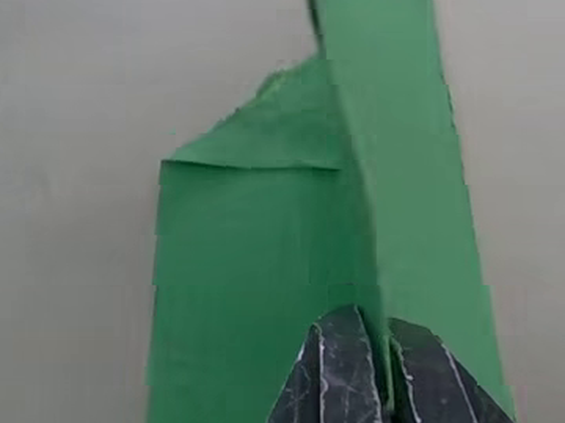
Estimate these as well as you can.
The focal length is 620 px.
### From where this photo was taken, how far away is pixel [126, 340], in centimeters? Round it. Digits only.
12

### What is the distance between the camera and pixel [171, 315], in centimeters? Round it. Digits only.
12

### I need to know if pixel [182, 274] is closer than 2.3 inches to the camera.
no

